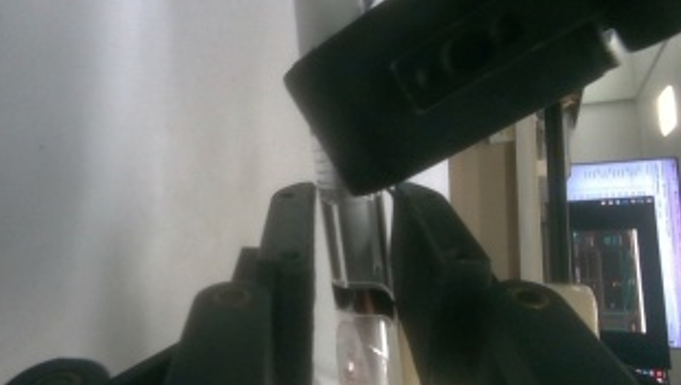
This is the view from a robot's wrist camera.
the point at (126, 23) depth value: 11.3 cm.
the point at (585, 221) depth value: 169.9 cm.
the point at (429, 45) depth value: 6.3 cm.
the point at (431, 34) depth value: 6.2 cm.
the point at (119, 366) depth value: 10.7 cm.
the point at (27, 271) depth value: 8.7 cm.
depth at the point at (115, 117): 10.9 cm.
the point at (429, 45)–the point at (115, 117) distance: 7.9 cm.
